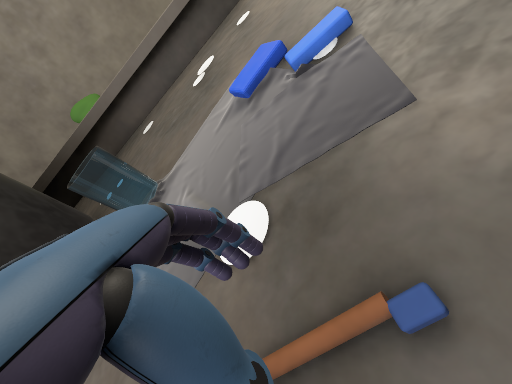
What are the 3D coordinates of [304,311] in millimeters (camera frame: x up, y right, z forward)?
(-121, 49, 264)

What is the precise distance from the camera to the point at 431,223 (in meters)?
0.227

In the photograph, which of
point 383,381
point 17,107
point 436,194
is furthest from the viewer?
point 17,107

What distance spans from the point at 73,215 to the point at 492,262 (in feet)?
3.463

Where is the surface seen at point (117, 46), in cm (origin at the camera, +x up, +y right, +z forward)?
(123.8, -117.8, 222.5)

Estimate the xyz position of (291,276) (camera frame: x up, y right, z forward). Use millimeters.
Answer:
(-95, 40, 295)

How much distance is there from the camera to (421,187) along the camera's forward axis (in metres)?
0.248

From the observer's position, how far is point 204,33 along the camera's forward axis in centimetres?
132.7

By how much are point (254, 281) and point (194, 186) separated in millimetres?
311

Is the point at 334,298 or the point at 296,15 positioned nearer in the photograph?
the point at 334,298

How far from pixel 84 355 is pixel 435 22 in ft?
1.548

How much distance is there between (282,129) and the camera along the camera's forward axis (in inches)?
17.90

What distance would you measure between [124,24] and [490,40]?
8.611 ft

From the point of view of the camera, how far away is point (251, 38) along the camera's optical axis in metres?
0.852

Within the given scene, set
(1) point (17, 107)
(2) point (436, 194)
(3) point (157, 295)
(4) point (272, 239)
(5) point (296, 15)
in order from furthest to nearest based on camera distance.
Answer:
(1) point (17, 107)
(5) point (296, 15)
(4) point (272, 239)
(2) point (436, 194)
(3) point (157, 295)

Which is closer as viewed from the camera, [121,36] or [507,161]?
[507,161]

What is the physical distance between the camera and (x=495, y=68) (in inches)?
10.15

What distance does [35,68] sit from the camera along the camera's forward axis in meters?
2.109

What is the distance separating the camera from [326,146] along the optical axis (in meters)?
0.360

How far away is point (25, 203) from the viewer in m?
0.760

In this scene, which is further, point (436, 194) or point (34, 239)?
point (34, 239)

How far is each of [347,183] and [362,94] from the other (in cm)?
14.5

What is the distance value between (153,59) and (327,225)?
1.363 metres
